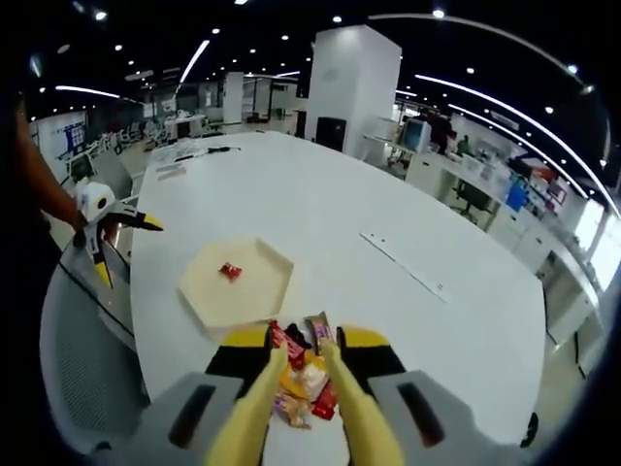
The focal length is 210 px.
Question: The point at x=333, y=259 is how far from the camera?
(A) 3069 millimetres (B) 456 millimetres (C) 1626 millimetres (D) 861 millimetres
Answer: B

Question: What is the depth separation between the point at x=197, y=246 and the point at x=361, y=78, the farther of the two?
(A) 936 millimetres (B) 1680 millimetres (C) 3016 millimetres (D) 521 millimetres
Answer: B

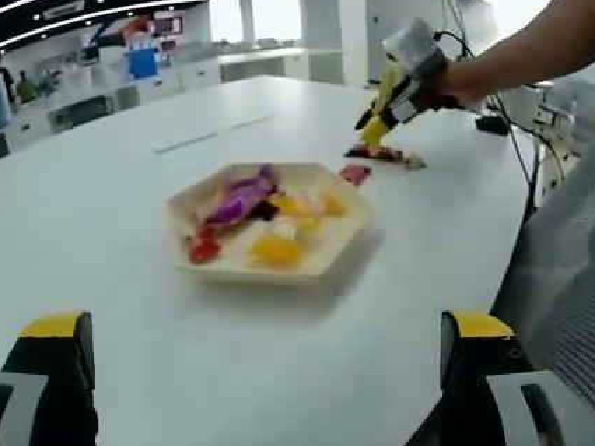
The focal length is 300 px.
Question: The point at x=77, y=148 is how far from the camera?
(A) 1005 millimetres (B) 1681 millimetres (C) 2813 millimetres (D) 601 millimetres
Answer: D

Question: What is the depth separation between the point at x=370, y=339 and the point at x=276, y=118, the farther of the two?
(A) 464 millimetres (B) 244 millimetres
Answer: A

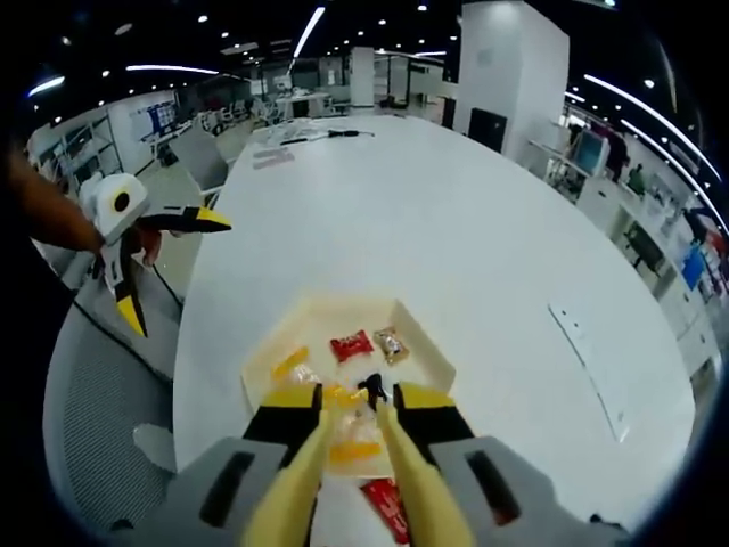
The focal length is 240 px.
Question: The point at x=409, y=433 is how far from the camera?
(A) 71 millimetres (B) 45 millimetres
Answer: A

Question: What is the depth separation between the point at x=521, y=410 and the point at x=158, y=298, the farther of the two?
(A) 80 millimetres (B) 128 millimetres
Answer: A

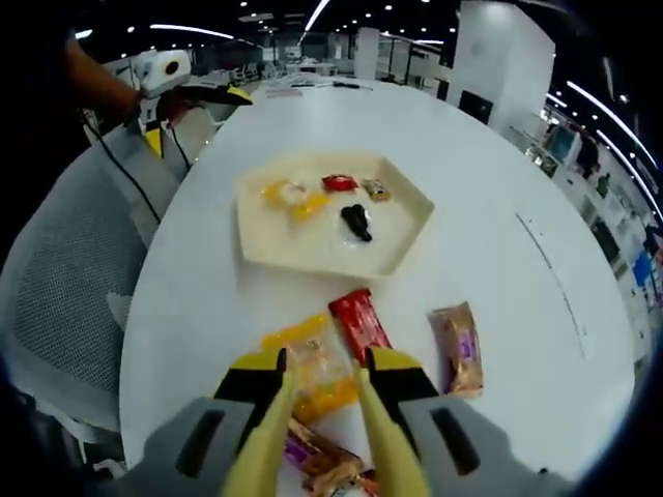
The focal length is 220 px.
Question: The point at x=425, y=120 is how far from the camera?
(A) 561 millimetres (B) 1168 millimetres (C) 269 millimetres
Answer: A

Question: What is the depth separation between the point at x=249, y=256 and the point at x=370, y=136, the farther of the two?
(A) 112 millimetres (B) 495 millimetres (C) 53 millimetres (D) 235 millimetres
Answer: D

